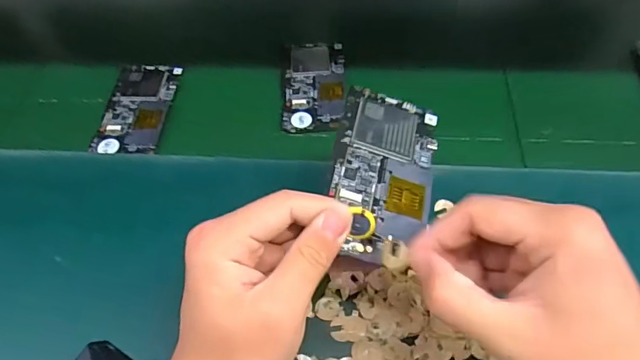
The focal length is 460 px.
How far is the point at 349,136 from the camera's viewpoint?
298mm

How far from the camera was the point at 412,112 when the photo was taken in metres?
0.32

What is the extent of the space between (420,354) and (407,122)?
6.21 inches

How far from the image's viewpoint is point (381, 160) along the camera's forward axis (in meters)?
0.29

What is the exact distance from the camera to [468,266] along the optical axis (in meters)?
0.25

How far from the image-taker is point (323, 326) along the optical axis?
0.33 metres

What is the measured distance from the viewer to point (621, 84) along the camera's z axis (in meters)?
0.46

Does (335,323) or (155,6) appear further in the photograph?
(155,6)

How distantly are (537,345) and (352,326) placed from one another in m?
0.15

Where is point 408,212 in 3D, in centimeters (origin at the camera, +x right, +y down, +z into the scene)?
(5.4, 2.0, 27.9)

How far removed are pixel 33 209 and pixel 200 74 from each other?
0.21m

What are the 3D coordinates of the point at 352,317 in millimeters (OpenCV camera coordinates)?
(23, 98, 327)

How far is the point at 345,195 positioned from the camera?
0.907ft

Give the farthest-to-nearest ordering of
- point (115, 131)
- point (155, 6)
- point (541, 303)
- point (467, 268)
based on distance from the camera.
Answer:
point (155, 6)
point (115, 131)
point (467, 268)
point (541, 303)

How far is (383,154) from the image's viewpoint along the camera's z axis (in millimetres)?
298

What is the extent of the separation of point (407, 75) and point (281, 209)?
32.3 centimetres

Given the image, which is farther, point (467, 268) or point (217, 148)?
point (217, 148)

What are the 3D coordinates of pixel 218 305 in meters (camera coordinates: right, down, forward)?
(-0.049, 0.060, 0.220)

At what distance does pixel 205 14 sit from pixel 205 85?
0.52 metres

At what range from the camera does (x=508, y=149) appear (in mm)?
415

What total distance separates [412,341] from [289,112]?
0.790 ft

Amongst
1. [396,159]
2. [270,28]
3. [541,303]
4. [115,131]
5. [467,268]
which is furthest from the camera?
[270,28]

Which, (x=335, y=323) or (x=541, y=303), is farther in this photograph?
(x=335, y=323)
